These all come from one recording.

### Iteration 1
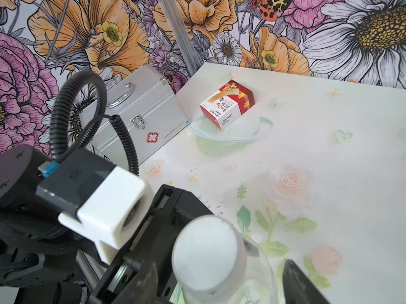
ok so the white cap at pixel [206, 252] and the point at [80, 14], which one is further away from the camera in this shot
the point at [80, 14]
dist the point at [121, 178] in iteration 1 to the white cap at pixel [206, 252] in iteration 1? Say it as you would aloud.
fifty-nine millimetres
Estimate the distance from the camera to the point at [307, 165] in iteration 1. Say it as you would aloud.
four hundred fifteen millimetres

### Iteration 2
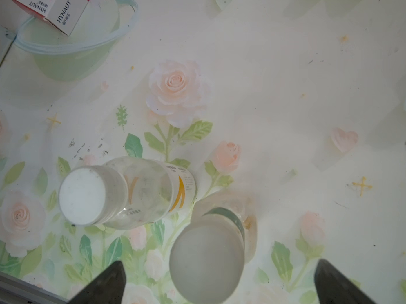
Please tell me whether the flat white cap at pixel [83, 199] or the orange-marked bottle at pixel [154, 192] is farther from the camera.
the orange-marked bottle

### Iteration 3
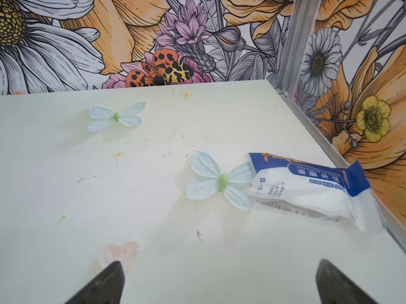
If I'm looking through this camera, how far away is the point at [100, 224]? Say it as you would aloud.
two hundred twenty millimetres
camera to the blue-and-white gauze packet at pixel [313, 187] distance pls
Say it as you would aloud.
one hundred ninety-four millimetres
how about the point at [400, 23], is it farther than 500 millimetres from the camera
no
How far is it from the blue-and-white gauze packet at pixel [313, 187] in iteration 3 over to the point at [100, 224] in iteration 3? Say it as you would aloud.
two hundred thirty-one millimetres
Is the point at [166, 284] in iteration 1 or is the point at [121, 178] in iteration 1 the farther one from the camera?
the point at [166, 284] in iteration 1
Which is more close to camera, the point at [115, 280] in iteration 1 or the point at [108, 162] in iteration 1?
the point at [108, 162] in iteration 1
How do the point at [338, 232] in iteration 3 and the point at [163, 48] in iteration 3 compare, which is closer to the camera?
the point at [338, 232] in iteration 3
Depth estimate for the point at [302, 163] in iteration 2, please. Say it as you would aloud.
two hundred eighty-two millimetres
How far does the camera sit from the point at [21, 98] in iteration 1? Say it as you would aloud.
five hundred thirty-eight millimetres
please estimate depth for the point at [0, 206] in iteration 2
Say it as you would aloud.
four hundred one millimetres
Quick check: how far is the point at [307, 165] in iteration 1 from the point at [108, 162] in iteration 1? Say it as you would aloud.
four hundred seventeen millimetres
